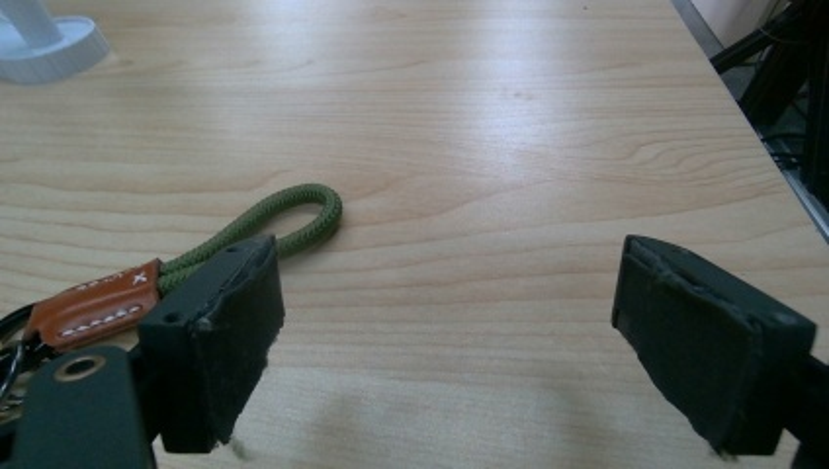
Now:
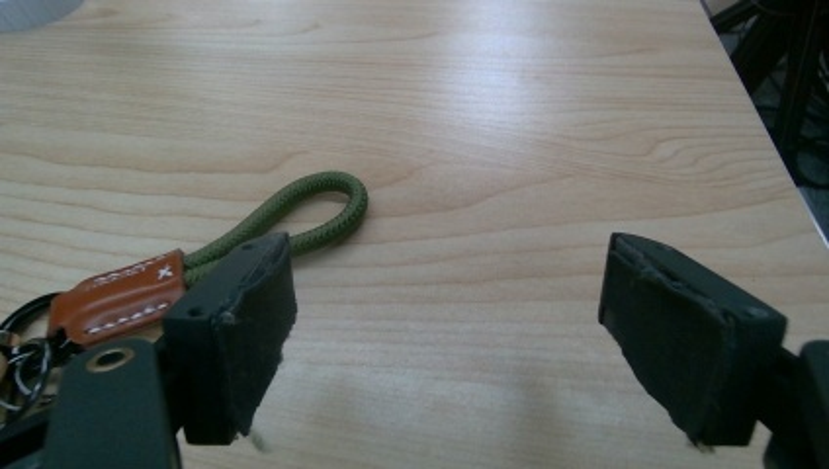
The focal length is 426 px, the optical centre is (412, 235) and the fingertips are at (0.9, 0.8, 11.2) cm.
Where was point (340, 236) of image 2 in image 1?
[313, 244]
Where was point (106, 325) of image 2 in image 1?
[80, 327]
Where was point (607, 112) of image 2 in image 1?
[587, 121]
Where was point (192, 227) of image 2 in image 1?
[175, 241]
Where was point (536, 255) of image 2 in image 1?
[510, 256]
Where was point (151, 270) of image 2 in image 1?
[127, 277]
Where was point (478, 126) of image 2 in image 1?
[456, 139]
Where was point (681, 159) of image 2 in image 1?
[663, 160]
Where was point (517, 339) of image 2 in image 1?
[489, 338]
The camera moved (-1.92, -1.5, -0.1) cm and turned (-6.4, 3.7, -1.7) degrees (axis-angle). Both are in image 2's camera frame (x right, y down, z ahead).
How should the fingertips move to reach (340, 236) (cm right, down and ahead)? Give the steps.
Match in image 1: (313, 244)
Lens distortion: small
Corrected for the turn = (313, 244) rotated by (6.4, -3.7, 1.7) degrees = (283, 193)
Shift in x = 283 - 340 = -57 px
Pixels from centre = 283 - 412 = -129 px
Depth = (focal length * move right - pixels from centre * move ahead) / shift = (426 * (-1.92) - (-129) * (-0.1)) / (-57) = (-817.92 - 12.9) / (-57) = -830.82 / (-57) = 14.6 cm
Right of the camera = (x - centre x) * depth / focal length = (340 - 412) * 14.6 / 426 = -2.5 cm
Down from the camera = (y - centre y) * depth / focal length = (236 - 235) * 14.6 / 426 = 0.0 cm
Offset = (right, down, depth) - fingertips = (-2.5, 0.0, 14.6) - (0.9, 0.8, 11.2) = (-3.4, -0.8, 3.4) cm
If I closed now, would that point be between the fingertips? no
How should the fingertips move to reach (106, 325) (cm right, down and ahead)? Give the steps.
Match in image 1: (80, 327)
Lens distortion: small
Corrected for the turn = (80, 327) rotated by (6.4, -3.7, 1.7) degrees = (38, 271)
Shift in x = 38 - 106 = -68 px
Pixels from centre = 38 - 412 = -374 px
Depth = (focal length * move right - pixels from centre * move ahead) / shift = (426 * (-1.92) - (-374) * (-0.1)) / (-68) = (-817.92 - 37.4) / (-68) = -855.32 / (-68) = 12.6 cm
Right of the camera ≈ -9.2 cm
Down from the camera ≈ 2.7 cm
Offset = (right, down, depth) - fingertips = (-9.2, 2.7, 12.6) - (0.9, 0.8, 11.2) = (-10.1, 1.9, 1.4) cm
If I closed now, would that point be between the fingertips? no
